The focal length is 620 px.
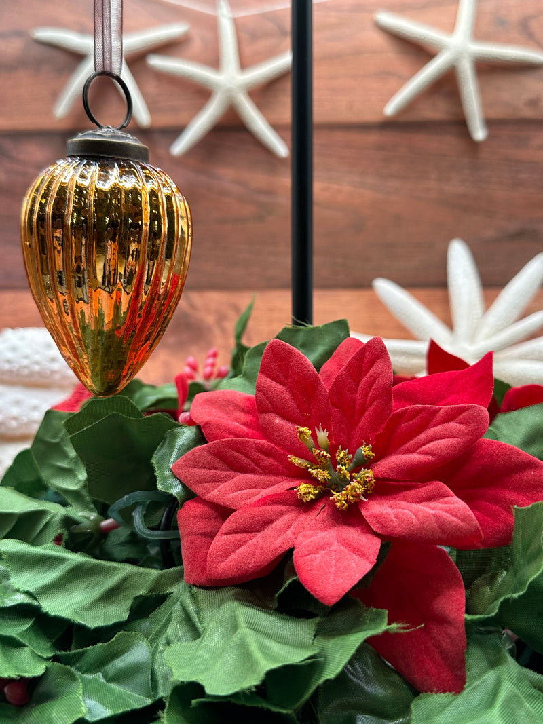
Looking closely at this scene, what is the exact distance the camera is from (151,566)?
0.24 m

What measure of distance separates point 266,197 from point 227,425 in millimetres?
509

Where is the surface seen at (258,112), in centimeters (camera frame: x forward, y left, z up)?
(67, 1, 27)

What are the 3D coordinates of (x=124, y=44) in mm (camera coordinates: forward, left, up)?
(648, 154, 332)

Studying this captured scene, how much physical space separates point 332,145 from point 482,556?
1.82ft

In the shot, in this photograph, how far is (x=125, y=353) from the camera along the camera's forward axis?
0.75 feet

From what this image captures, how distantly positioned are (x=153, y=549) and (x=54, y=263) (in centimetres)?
12

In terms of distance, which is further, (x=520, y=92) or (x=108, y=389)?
(x=520, y=92)

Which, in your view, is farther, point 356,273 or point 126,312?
point 356,273

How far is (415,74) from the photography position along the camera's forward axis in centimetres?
65

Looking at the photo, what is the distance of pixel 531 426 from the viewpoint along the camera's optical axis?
242 mm

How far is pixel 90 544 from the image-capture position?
25 cm

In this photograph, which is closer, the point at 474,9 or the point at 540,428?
the point at 540,428

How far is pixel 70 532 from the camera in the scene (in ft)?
0.81

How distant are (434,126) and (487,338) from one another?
0.88ft

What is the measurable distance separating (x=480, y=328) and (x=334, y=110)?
297mm

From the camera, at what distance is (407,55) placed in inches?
25.9

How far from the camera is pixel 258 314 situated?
0.71m

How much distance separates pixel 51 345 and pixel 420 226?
16.4 inches

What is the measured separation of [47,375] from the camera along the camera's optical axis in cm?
45

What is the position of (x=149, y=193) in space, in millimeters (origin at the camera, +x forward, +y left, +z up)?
(217, 43, 59)
